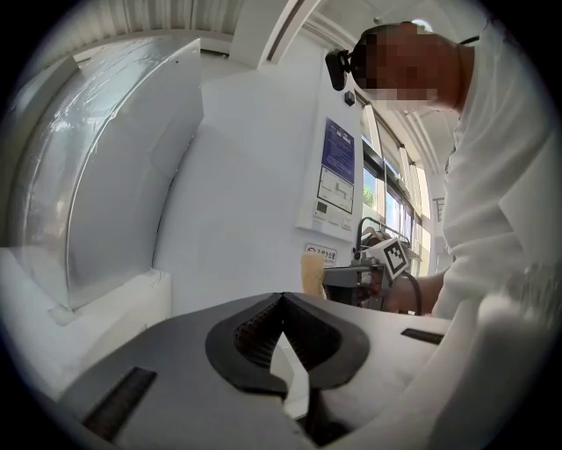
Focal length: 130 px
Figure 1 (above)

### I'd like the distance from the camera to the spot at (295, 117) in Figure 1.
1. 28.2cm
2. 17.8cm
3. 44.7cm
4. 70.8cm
4

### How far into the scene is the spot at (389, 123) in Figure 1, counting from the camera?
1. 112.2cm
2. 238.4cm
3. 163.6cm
2

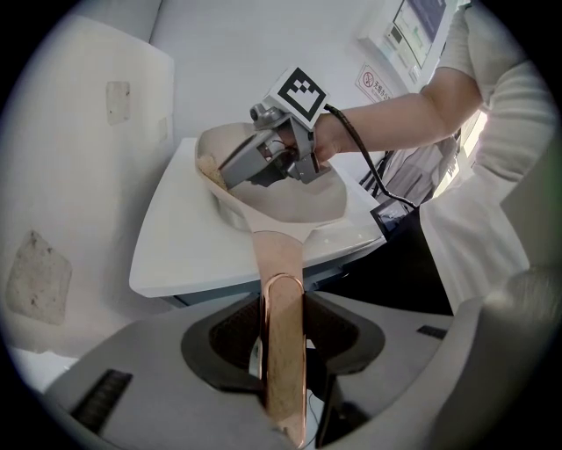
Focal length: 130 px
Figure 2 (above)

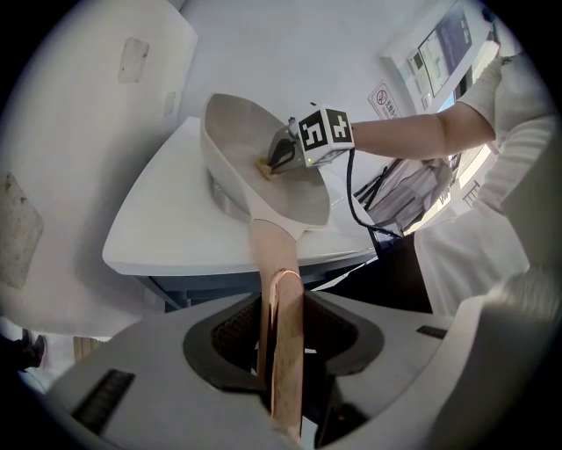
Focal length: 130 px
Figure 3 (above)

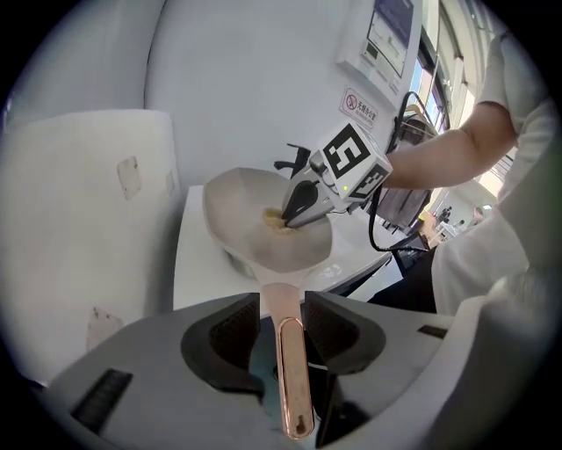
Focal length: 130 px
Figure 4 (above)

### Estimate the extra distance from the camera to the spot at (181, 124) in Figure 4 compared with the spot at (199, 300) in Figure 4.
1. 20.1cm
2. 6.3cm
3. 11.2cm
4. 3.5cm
3

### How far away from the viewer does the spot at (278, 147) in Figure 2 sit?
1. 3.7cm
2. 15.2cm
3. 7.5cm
2

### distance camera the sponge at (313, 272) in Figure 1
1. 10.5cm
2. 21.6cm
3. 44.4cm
2

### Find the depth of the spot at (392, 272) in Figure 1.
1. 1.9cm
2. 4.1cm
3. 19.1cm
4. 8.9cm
3

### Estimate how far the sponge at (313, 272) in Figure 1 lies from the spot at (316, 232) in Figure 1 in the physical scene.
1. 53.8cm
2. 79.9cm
1

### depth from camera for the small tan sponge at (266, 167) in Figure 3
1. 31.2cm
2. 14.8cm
1

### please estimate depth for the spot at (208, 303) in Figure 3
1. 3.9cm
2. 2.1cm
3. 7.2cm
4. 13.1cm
3

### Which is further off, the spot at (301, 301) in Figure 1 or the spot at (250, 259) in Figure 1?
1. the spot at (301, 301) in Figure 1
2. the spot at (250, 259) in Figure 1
2

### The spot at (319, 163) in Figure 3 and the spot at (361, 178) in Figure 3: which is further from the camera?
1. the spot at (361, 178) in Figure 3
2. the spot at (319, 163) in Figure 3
1

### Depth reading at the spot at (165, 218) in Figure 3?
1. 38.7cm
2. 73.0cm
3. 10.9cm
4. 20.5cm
3

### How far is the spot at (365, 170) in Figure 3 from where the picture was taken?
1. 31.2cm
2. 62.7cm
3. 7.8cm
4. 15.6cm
2

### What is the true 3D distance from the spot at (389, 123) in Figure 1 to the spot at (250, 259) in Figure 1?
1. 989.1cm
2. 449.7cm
2

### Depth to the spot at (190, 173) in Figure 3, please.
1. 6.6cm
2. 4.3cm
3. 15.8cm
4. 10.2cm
3

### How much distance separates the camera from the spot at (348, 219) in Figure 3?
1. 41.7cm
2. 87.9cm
1

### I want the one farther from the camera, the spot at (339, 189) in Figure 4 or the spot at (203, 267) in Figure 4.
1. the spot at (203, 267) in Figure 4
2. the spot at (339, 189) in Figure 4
1

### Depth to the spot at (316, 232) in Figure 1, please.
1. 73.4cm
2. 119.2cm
1

